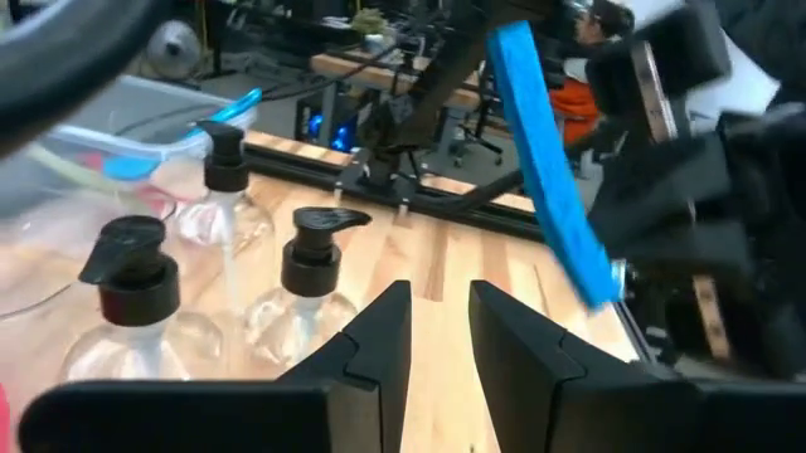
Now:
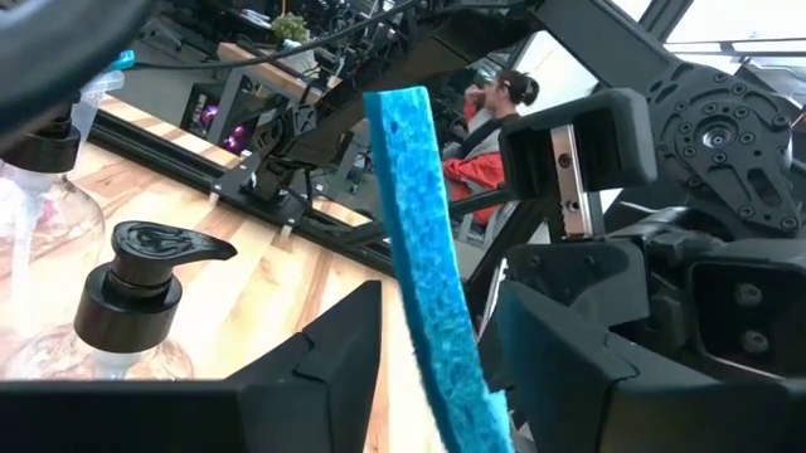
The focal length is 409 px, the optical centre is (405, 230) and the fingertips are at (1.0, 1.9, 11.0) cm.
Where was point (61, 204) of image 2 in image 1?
[245, 213]
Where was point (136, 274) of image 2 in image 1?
[312, 241]
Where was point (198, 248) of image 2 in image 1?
[345, 219]
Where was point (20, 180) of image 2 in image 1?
[219, 200]
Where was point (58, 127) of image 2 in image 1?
[235, 158]
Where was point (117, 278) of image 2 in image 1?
[301, 246]
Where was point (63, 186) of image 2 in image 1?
[243, 200]
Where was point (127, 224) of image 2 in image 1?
[299, 209]
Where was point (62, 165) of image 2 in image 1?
[241, 184]
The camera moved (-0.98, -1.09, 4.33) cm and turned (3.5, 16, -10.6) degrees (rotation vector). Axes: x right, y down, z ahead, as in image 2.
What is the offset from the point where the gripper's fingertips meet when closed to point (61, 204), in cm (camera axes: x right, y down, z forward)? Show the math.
Match in image 1: (245, 213)
Lens distortion: small, but there's too little parallax to triangulate reliably
Depth ≈ 21.8 cm
Right of the camera ≈ -18.6 cm
Down from the camera ≈ -1.4 cm
From the fingertips = (right, down, depth) - fingertips = (-18.6, -1.4, 21.8) - (1.0, 1.9, 11.0) = (-19.6, -3.3, 10.8) cm
Between the fingers? no
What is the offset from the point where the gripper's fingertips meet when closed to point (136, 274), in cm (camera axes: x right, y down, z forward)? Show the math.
Match in image 1: (312, 241)
Lens distortion: small
Without the rotation = (312, 241) rotated by (-3.5, -16, 10.6) degrees = (177, 238)
Shift in x = 177 - 136 = 41 px
Pixels from centre = 177 - 405 = -228 px
Depth = (focal length · move right - pixels from centre · move ahead) / shift = (409 · (-0.98) - (-228) · 4.33) / 41 = (-400.82 - (-987.24)) / 41 = 586.42 / 41 = 14.3 cm
Right of the camera = (x - centre x) · depth / focal length = (136 - 405) · 14.3 / 409 = -9.4 cm
Down from the camera = (y - centre y) · depth / focal length = (274 - 230) · 14.3 / 409 = 1.5 cm
From the fingertips = (right, down, depth) - fingertips = (-9.4, 1.5, 14.3) - (1.0, 1.9, 11.0) = (-10.4, -0.4, 3.3) cm
Between the fingers? no
